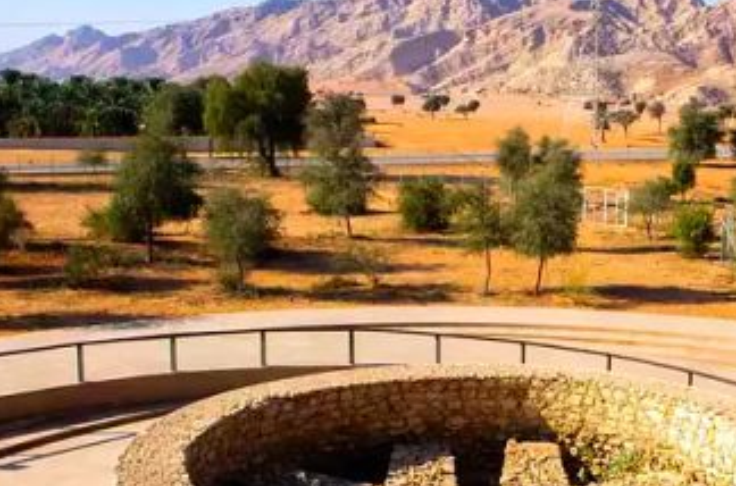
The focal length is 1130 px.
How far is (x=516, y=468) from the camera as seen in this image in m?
16.4

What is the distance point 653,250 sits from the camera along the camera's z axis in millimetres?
38803

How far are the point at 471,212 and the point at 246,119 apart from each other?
91.3 feet

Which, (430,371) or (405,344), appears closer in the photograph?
(430,371)

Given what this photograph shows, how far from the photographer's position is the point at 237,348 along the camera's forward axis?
24.4m

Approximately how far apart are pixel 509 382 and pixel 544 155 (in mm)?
36196

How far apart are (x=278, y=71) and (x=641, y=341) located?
3822cm

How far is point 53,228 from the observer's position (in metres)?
42.4

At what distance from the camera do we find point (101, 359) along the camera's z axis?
2339 cm

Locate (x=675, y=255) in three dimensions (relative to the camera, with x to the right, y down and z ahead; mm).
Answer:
(10559, 431, 37806)

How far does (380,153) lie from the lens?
78366 mm

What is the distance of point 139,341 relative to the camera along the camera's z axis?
24.8 metres

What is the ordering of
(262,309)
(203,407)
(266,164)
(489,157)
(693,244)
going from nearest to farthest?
(203,407), (262,309), (693,244), (266,164), (489,157)

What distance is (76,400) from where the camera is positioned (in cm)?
2141

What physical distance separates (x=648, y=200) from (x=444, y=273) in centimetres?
1221

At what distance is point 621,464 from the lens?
57.1 feet

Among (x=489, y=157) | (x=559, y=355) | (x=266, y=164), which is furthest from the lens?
(x=489, y=157)

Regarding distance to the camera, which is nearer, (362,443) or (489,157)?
(362,443)

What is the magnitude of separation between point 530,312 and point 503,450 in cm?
978

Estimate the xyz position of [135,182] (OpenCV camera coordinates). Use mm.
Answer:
(-7111, -1858, 36395)

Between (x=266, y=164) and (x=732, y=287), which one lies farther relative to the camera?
(x=266, y=164)

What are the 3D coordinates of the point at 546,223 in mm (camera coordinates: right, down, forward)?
(4965, -538, 31130)

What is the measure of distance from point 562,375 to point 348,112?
40.9 meters
